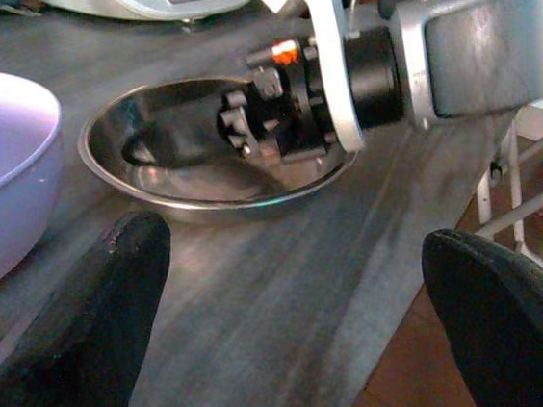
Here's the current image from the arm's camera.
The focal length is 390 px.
true distance the spot at pixel column 459, row 279 to the spot at pixel column 219, row 321 = 106 mm
the spot at pixel column 219, row 321 camera range = 164 mm
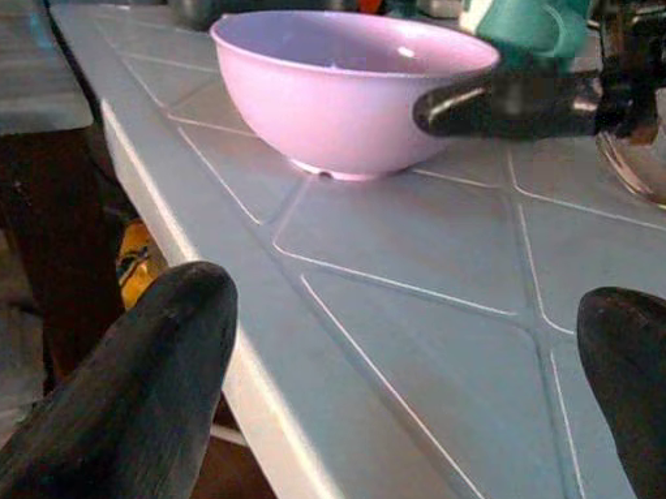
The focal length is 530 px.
true distance the spot at pixel column 61, row 160 to the spot at pixel column 265, row 163 = 152 mm
the spot at pixel column 352, row 443 camera range = 139 mm
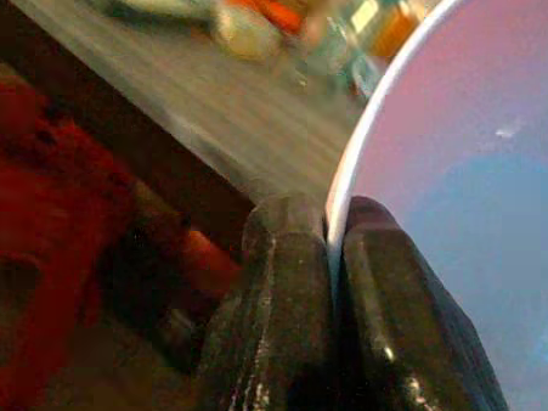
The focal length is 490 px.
true distance the spot at pixel column 509, row 274 to the spot at pixel column 457, row 147 = 37 mm
the spot at pixel column 0, row 114 camera range = 818 mm
